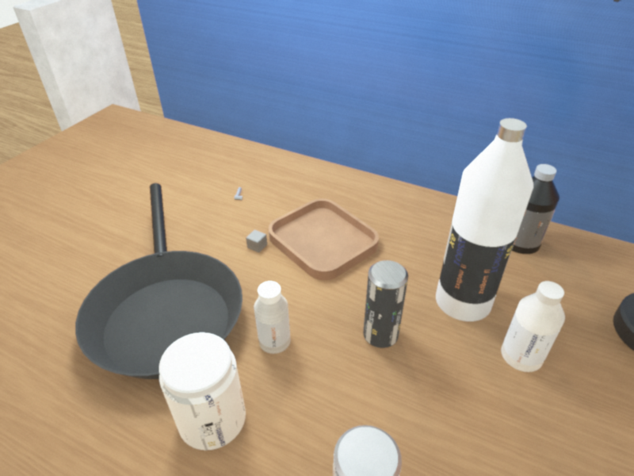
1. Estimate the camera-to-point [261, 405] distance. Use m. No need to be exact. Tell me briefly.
Somewhere near 0.64 m.
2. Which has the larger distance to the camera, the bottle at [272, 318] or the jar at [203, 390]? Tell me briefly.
Looks like the bottle.
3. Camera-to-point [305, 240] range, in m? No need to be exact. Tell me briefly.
0.89 m or so.
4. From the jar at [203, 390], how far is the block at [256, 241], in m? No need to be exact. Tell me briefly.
About 0.37 m, straight-line.
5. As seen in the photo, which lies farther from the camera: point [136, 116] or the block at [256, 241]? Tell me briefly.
Looks like point [136, 116].
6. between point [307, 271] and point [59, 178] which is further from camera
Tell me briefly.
Point [59, 178] is more distant.
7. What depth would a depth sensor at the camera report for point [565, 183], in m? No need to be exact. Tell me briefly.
1.06 m from the camera.
